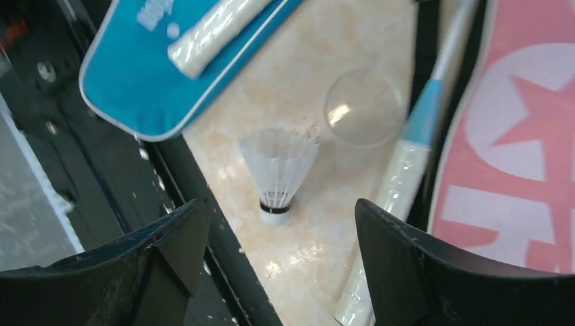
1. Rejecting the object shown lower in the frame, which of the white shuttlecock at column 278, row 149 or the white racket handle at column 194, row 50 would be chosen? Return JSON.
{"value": "the white racket handle"}
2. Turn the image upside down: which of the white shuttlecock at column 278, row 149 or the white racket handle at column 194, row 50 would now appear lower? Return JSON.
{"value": "the white racket handle"}
